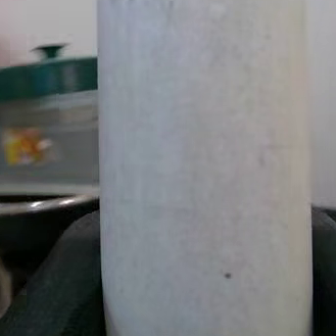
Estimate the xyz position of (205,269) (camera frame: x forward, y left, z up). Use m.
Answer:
(0.056, -0.005, -0.014)

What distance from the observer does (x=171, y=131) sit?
5.6 centimetres

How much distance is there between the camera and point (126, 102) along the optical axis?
0.199ft

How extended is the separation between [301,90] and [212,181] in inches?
0.79

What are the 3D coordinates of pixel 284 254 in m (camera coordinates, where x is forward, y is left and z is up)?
(0.060, -0.017, -0.013)

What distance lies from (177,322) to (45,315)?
2.0 centimetres

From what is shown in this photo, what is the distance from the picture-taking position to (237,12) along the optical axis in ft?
0.18

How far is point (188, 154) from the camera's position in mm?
56

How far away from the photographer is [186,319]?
0.06m

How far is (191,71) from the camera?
56 millimetres

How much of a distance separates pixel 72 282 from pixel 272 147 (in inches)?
1.48

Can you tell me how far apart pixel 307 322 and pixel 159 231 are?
29mm

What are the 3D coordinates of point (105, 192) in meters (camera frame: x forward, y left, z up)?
(0.065, 0.010, -0.004)

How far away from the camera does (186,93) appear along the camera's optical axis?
0.06 metres

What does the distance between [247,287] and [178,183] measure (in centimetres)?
1.8

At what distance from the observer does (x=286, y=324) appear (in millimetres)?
61

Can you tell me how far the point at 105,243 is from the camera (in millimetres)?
65
